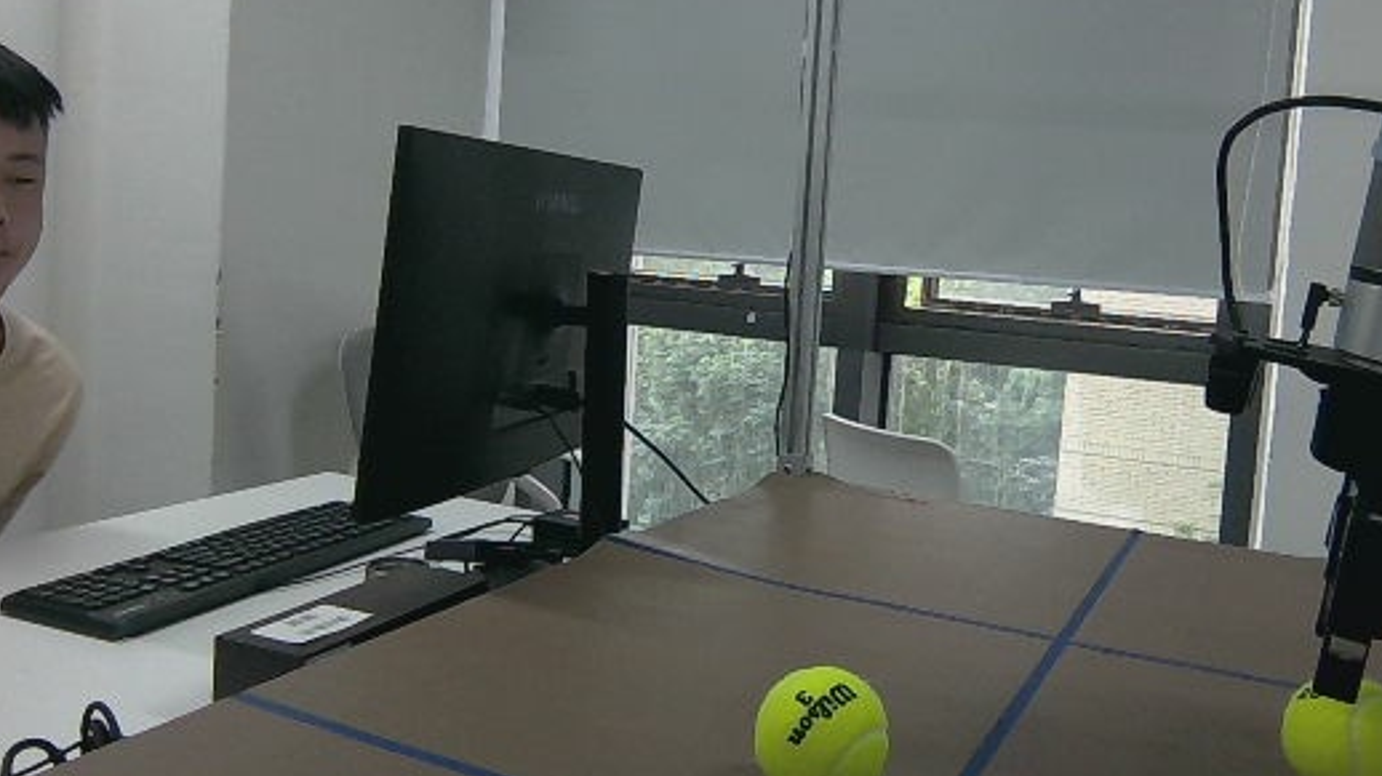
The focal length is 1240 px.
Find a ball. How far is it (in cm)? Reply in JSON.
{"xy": [823, 734], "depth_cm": 60.7}
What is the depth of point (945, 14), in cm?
251.7
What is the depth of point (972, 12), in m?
2.497
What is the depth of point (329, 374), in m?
2.466
